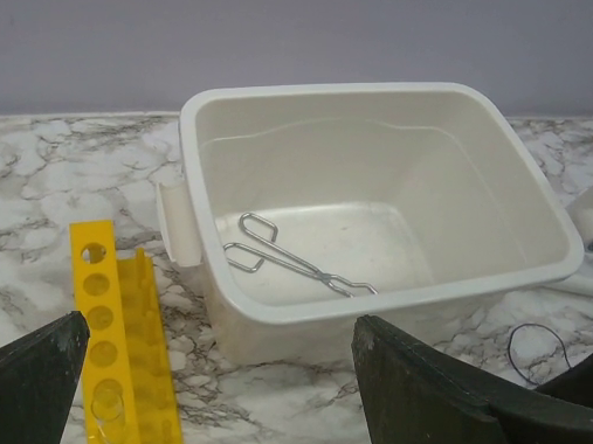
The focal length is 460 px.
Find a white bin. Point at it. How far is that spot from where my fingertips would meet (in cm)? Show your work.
Where the fingertips would meet: pixel (220, 327), depth: about 14.9 cm
White bin: pixel (402, 187), depth: about 57.9 cm
Forward = object depth - fingertip depth = 57.9 - 14.9 = 43.0 cm
Right of the fingertips: about 21.2 cm
Down from the fingertips: about -12.3 cm
Distance = sqrt(forward^2 + right^2 + down^2) = sqrt(43.0^2 + 21.2^2 + (-12.3)^2) = 49.5 cm
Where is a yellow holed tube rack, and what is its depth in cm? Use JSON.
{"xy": [135, 436], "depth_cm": 34.3}
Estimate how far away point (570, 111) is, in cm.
78.1
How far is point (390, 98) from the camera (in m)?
0.462
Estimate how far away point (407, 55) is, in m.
0.619
